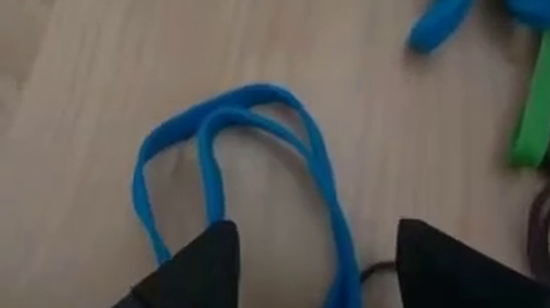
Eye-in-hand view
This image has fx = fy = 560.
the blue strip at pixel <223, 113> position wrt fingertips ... 2.2 cm left, 1.7 cm up, 3.1 cm forward.
